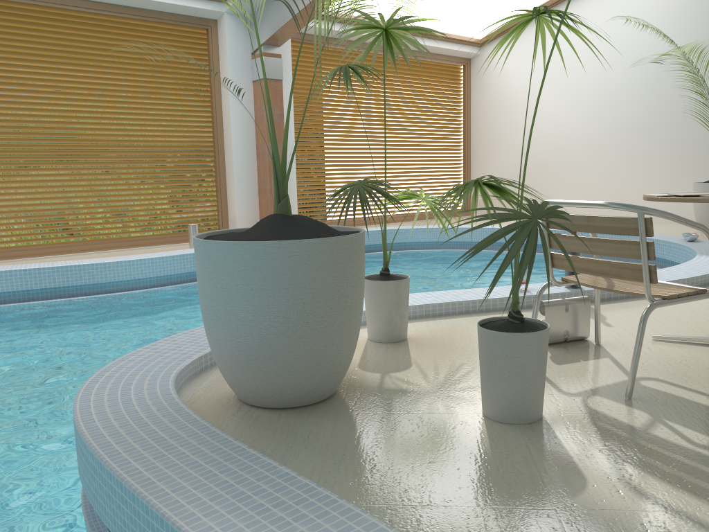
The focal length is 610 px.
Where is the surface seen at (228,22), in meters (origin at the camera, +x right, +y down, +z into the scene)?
(-1.69, -3.27, 8.25)

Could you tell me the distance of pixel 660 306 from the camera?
2316 mm

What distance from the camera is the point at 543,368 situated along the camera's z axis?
2093 millimetres

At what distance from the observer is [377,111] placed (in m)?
10.7

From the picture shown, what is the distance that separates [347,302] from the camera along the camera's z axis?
2.23 metres

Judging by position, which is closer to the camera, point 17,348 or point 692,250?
point 17,348

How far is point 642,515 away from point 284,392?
121 cm

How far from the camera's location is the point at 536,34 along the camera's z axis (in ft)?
7.36

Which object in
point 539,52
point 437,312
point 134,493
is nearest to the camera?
point 134,493

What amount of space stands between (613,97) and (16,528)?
32.7ft

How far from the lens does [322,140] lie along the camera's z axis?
10.0 meters

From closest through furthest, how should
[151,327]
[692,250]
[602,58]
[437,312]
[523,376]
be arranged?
[523,376]
[437,312]
[151,327]
[692,250]
[602,58]

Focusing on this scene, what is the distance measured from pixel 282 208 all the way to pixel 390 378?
0.86 metres

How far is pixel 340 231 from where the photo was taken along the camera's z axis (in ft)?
8.19

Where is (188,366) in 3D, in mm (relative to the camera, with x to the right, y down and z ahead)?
(-713, 430, 2642)

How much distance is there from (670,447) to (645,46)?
29.5 ft

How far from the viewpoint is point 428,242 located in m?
9.05

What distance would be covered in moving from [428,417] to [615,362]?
1065 mm

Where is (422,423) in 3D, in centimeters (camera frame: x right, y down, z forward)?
(24, 55, 213)

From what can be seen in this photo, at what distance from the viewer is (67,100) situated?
7.53 meters

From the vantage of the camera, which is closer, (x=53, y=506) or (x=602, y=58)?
(x=53, y=506)

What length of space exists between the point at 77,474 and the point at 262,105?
6.78 m

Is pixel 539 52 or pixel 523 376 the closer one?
pixel 523 376
